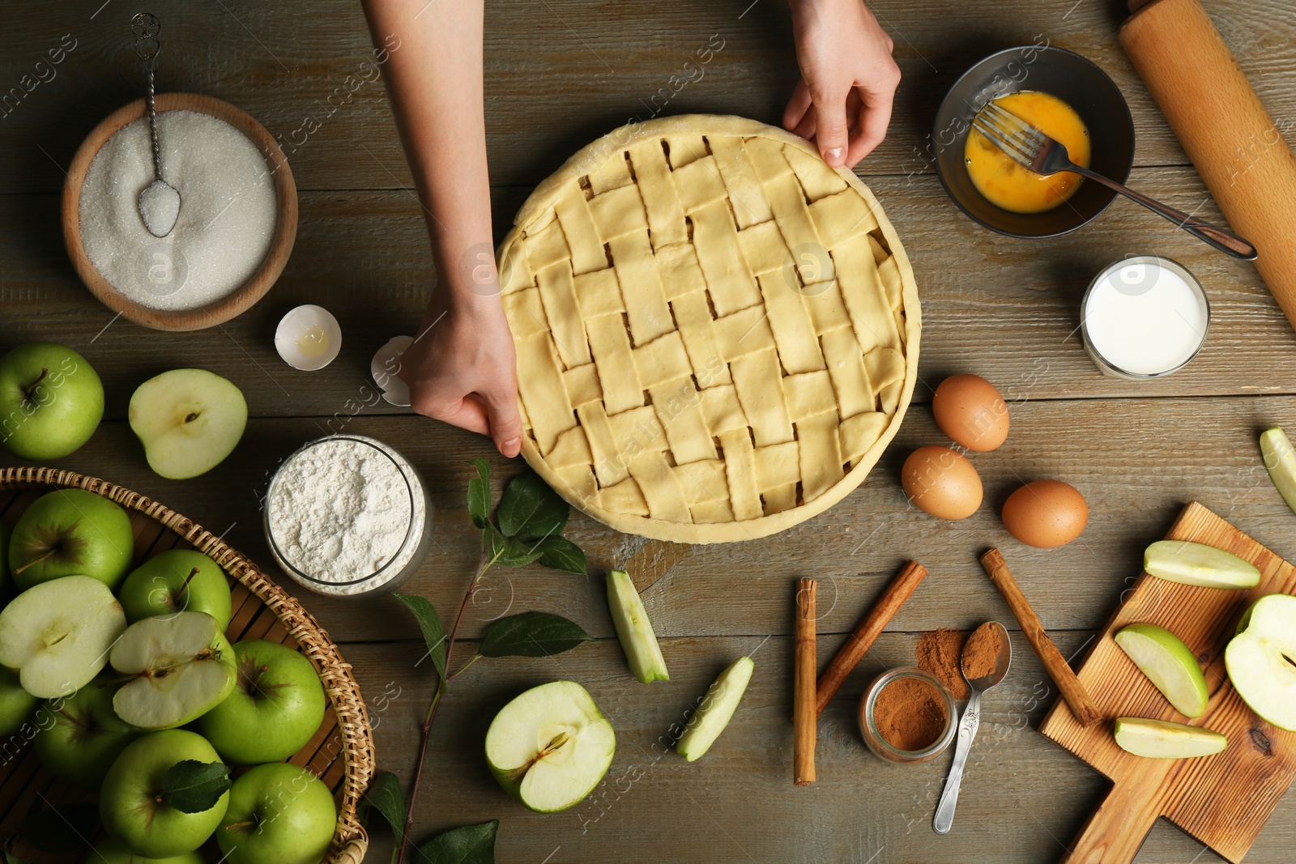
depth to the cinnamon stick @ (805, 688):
69.8 centimeters.
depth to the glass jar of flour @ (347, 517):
64.8 centimeters.
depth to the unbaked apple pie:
67.6 centimeters.
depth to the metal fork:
67.9 centimeters.
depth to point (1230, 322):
72.8 centimeters.
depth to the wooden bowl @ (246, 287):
68.5 centimeters.
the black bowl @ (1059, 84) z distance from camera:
70.9 centimeters.
